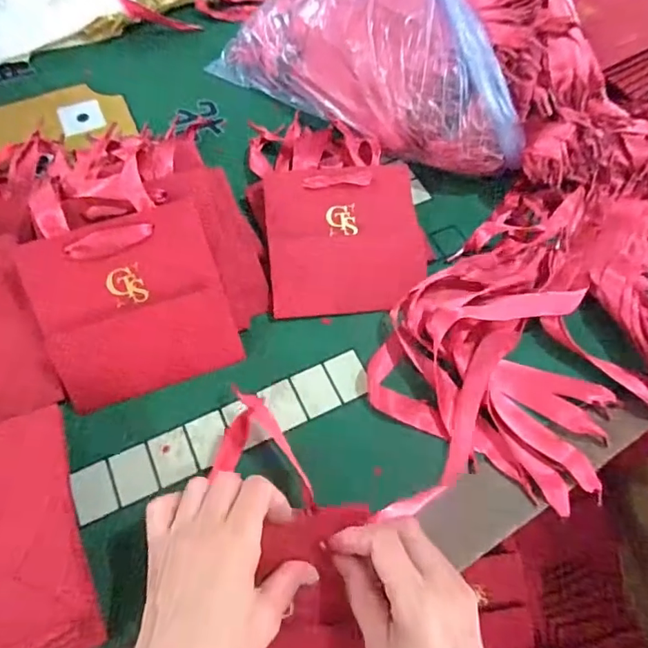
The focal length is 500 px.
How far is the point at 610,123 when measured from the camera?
482 mm

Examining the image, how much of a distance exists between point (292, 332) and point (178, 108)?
0.985 feet

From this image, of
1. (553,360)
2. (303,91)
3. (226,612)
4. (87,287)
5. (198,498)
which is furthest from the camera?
(303,91)

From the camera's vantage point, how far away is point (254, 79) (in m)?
0.564

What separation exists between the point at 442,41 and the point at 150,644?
0.512 meters

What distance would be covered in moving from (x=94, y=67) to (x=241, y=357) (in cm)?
40.1

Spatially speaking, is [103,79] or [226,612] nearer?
[226,612]

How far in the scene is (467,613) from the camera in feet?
0.971

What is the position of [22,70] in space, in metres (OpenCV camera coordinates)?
(-0.344, -0.290, 0.551)

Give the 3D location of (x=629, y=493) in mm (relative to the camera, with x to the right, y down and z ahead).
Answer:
(483, 267, 819)

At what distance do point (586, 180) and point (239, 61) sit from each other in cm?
39.5

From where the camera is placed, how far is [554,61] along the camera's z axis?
0.463 meters

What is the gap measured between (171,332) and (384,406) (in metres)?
0.184

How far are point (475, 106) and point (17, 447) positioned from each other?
47.0 cm

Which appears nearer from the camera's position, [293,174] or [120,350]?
[120,350]

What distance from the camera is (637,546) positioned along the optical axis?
2.697 ft

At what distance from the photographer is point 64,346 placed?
1.254 ft

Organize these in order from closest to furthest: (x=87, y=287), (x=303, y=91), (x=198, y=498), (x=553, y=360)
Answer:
(x=198, y=498)
(x=87, y=287)
(x=553, y=360)
(x=303, y=91)

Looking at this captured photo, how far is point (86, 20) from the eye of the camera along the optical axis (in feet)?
1.862

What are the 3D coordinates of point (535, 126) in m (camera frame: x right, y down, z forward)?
(0.200, -0.188, 0.476)

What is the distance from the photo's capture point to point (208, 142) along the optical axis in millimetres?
525

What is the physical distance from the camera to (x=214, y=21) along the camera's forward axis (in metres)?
0.605

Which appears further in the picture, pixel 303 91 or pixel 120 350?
pixel 303 91
